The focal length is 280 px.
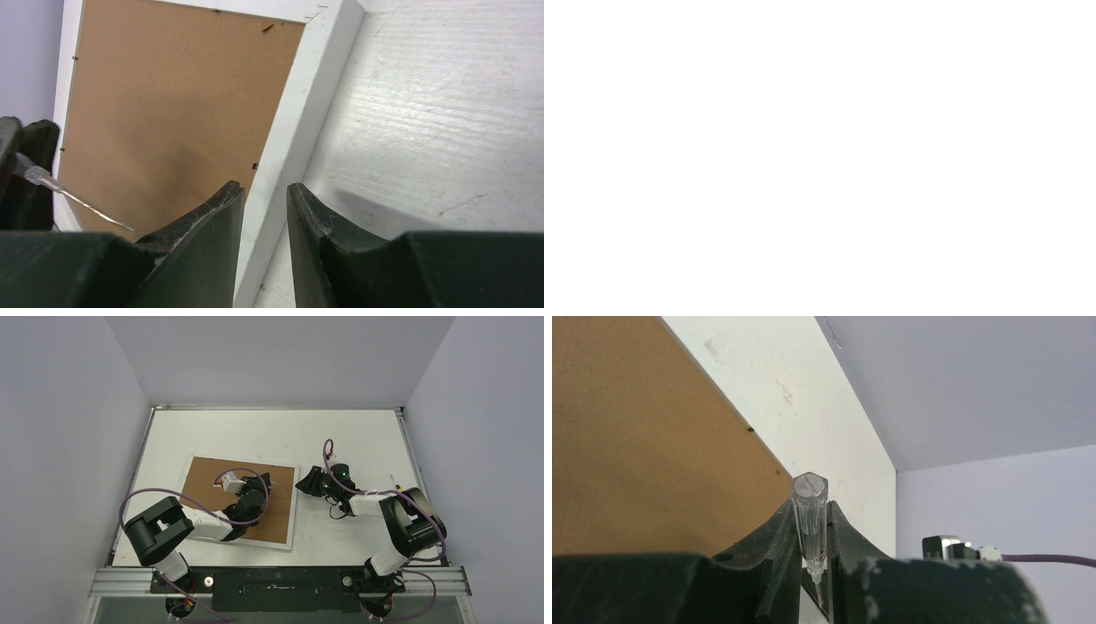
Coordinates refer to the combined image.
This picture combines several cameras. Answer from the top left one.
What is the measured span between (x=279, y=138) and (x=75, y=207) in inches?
15.06

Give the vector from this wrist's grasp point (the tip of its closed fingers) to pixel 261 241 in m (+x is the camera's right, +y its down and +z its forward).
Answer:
(-0.002, 0.038, 0.030)

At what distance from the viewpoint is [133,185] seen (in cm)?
29.2

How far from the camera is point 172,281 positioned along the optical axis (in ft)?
0.164

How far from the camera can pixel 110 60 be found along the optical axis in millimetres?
336

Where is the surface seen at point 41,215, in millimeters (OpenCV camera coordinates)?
(-150, 40, 180)

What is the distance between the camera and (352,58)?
0.530ft

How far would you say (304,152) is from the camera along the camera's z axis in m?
0.171

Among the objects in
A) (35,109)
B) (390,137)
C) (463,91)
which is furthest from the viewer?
(35,109)

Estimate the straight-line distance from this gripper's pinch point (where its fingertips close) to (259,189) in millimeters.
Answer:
25

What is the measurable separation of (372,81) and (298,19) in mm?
55

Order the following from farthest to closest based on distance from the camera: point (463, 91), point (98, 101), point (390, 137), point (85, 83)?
1. point (85, 83)
2. point (98, 101)
3. point (390, 137)
4. point (463, 91)

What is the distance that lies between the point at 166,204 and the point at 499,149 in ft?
0.780

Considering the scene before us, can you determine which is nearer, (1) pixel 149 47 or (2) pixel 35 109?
(1) pixel 149 47

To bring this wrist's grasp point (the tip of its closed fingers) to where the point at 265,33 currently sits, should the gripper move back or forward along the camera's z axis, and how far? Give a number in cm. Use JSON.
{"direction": "forward", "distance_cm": 3.0}

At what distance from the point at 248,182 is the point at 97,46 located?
12.53 inches

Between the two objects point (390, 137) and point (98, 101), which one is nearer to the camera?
point (390, 137)

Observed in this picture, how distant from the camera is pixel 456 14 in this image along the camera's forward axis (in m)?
0.129

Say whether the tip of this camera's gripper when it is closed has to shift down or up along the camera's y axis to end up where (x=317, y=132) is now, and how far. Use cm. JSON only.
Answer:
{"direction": "up", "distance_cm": 3.1}

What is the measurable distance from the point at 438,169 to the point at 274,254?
0.386ft

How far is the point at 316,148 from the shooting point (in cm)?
17.5

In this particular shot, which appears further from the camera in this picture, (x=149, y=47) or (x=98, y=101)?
(x=98, y=101)

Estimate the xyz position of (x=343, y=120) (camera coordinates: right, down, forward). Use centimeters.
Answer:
(4.4, -1.9, 16.4)

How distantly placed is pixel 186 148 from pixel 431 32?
7.35 inches

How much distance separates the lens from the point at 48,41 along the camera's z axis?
0.579 meters

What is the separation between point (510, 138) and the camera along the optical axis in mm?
116

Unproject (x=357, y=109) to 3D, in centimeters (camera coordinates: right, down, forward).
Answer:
(5.0, -2.5, 15.9)
